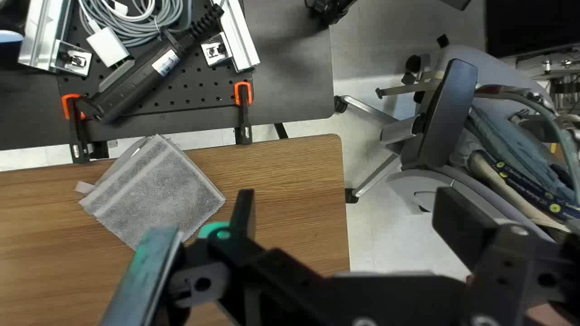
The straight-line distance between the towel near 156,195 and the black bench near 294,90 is 31 cm.
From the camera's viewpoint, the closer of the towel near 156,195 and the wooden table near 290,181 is the towel.
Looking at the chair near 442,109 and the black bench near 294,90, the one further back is the chair.
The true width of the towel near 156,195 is 18 cm.
